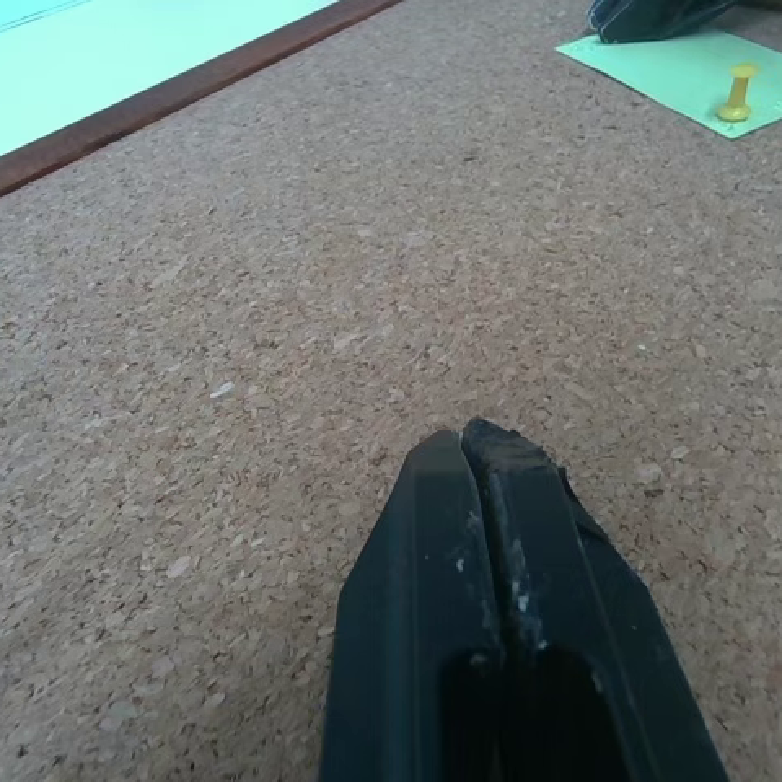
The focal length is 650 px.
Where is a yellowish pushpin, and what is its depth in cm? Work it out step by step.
Pixel: (732, 113)
Opposite edges: (732, 122), (741, 64)
Size in the image = √((741 - 732)² + (122 - 64)²) = 59 px
Real size ≈ 1.6 cm
Distance = focal length · real size / size in the image = 650 · 1.6 / 59 = 17.6 cm
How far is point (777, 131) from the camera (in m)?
0.166
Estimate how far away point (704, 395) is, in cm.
11.3
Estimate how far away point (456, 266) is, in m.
0.141
